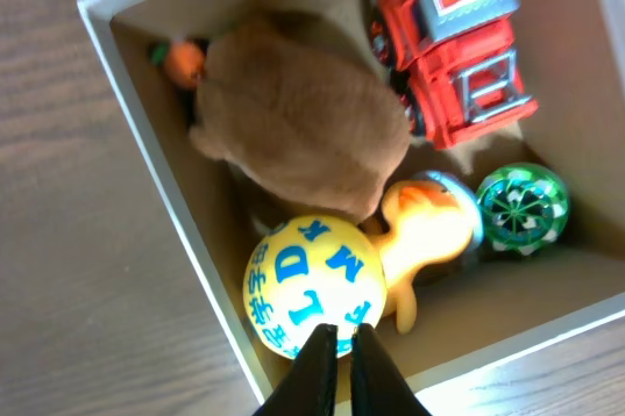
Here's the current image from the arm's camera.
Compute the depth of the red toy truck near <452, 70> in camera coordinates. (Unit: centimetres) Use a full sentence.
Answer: The red toy truck near <452, 70> lies at roughly 17.6 centimetres from the camera.
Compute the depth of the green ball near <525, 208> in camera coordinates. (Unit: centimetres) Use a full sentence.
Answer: The green ball near <525, 208> lies at roughly 22.2 centimetres from the camera.
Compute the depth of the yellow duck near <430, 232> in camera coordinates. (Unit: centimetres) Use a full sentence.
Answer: The yellow duck near <430, 232> lies at roughly 19.3 centimetres from the camera.
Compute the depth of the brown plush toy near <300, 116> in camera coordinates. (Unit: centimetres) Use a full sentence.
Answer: The brown plush toy near <300, 116> lies at roughly 15.4 centimetres from the camera.
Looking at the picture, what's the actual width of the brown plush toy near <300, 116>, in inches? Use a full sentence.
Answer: The physical width of the brown plush toy near <300, 116> comes out to 3.7 inches.
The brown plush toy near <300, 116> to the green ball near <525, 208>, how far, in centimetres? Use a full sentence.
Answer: The direct distance between the brown plush toy near <300, 116> and the green ball near <525, 208> works out to 14.7 centimetres.
